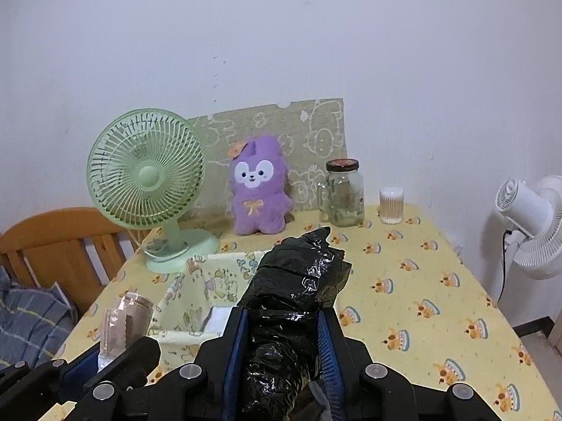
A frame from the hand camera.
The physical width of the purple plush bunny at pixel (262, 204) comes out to 123 mm.
